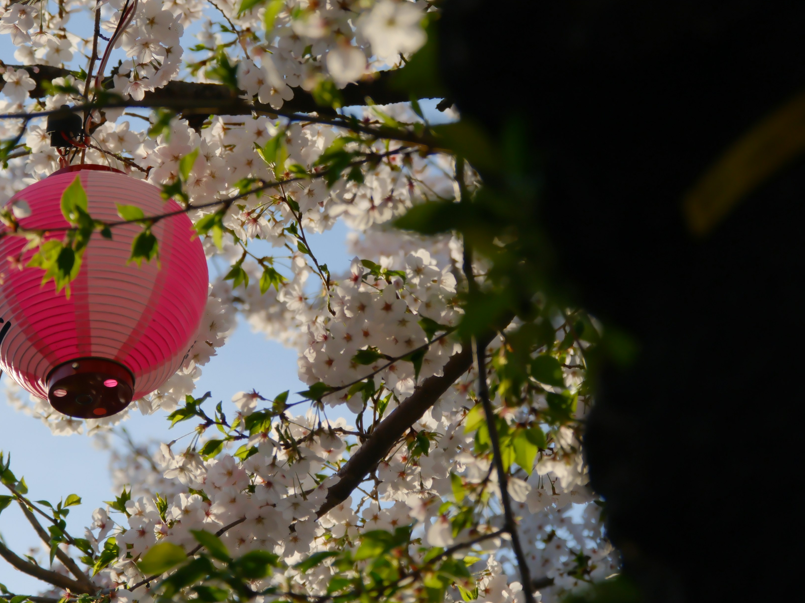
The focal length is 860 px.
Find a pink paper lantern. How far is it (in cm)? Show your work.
Position in the image: (101, 302)
Edges: (38, 397), (158, 189)
Apparent span = sqrt((158 - 38)^2 + (397 - 189)^2) = 240 px
Actual span ≈ 23.4 cm
Distance = focal length * actual span / apparent span = 860 * 23.4 / 240 = 83.8 cm
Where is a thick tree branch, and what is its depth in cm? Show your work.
Position in the image: (398, 425)
Edges: (318, 515), (489, 332)
Apparent span = sqrt((489 - 318)^2 + (515 - 332)^2) = 250 px
Actual span ≈ 33.5 cm
Distance = focal length * actual span / apparent span = 860 * 33.5 / 250 = 115.2 cm
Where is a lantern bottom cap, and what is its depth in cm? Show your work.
Position in the image: (89, 387)
Edges: (47, 389), (132, 386)
Apparent span = sqrt((132 - 47)^2 + (389 - 386)^2) = 85 px
Actual span ≈ 8.3 cm
Distance = focal length * actual span / apparent span = 860 * 8.3 / 85 = 84.0 cm
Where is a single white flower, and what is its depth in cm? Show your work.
Position in the image: (393, 28)
Edges: (358, 26), (425, 33)
Apparent span = sqrt((425 - 358)^2 + (33 - 26)^2) = 67 px
Actual span ≈ 3.9 cm
Distance = focal length * actual span / apparent span = 860 * 3.9 / 67 = 50.1 cm
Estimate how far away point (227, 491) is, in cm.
112.0
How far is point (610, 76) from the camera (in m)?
0.42
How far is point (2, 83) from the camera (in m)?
1.26
